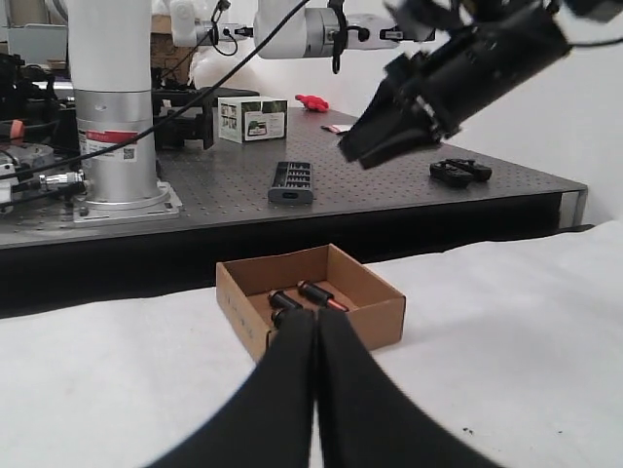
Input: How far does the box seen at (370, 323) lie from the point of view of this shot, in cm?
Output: 44.7 centimetres.
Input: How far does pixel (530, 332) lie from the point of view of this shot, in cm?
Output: 50.5 centimetres.
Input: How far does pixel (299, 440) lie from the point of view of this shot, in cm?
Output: 6.6 centimetres.
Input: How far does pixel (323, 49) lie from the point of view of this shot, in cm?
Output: 74.4 centimetres.
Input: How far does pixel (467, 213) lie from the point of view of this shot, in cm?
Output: 76.9 centimetres.
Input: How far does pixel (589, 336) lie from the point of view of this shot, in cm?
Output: 50.6 centimetres.
